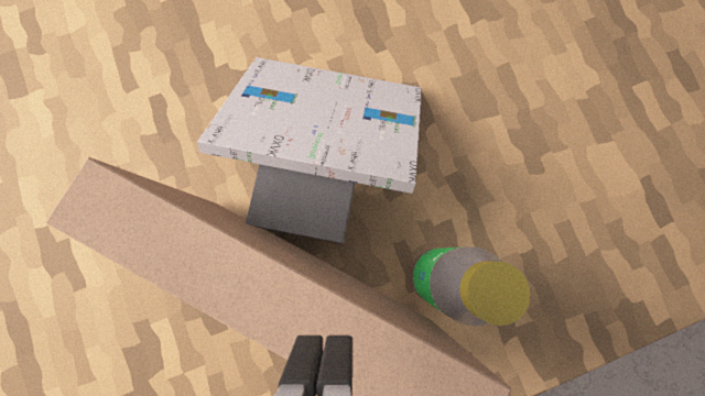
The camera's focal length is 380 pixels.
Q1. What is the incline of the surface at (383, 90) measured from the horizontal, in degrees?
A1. 34

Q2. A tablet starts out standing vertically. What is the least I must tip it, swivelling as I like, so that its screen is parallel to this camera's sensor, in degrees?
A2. 82

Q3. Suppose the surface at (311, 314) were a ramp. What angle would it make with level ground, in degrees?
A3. 0

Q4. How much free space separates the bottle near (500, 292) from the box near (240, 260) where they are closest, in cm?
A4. 1.1

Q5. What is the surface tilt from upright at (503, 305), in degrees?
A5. 90

